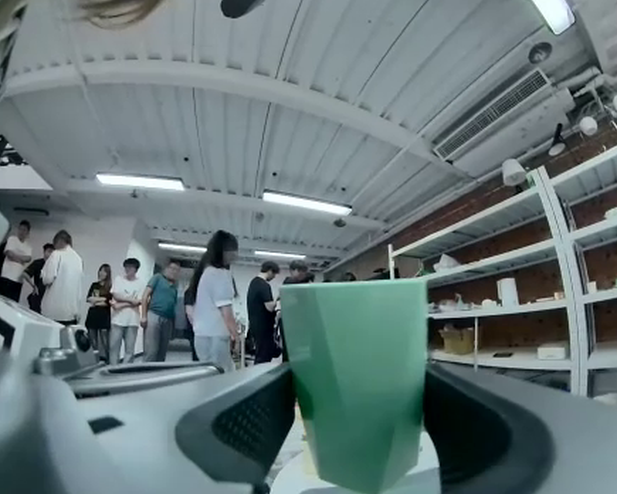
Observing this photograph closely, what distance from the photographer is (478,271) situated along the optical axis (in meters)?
1.827

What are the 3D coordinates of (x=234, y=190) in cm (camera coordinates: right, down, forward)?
(-126.5, -94.5, 360.6)

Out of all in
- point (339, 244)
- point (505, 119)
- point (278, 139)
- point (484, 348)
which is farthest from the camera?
point (339, 244)

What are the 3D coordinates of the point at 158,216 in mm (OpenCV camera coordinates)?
(-3464, -706, 4583)

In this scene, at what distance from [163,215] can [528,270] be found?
6351 mm

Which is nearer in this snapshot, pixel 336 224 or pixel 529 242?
pixel 529 242

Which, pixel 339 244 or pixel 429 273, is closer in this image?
pixel 429 273

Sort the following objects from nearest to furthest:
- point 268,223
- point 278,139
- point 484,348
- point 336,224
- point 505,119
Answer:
point 505,119 < point 484,348 < point 278,139 < point 336,224 < point 268,223

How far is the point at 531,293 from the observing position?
1412 mm

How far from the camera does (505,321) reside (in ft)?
5.330

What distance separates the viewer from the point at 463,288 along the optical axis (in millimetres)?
2301

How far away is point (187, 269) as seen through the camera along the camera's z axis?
6.855 m

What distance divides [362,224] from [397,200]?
947 mm

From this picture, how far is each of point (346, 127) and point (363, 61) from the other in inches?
30.60

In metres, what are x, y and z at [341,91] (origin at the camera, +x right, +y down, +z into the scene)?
(0.252, -1.481, 1.778)

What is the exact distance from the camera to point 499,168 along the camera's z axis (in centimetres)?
180.9

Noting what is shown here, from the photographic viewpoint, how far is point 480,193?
2214 millimetres

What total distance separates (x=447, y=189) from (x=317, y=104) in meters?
2.294

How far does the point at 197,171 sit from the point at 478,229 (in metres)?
3.838

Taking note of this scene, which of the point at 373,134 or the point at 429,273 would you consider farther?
the point at 429,273

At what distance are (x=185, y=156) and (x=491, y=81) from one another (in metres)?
3.702

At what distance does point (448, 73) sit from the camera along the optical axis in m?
1.341

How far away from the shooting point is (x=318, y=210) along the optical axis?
3.933 metres
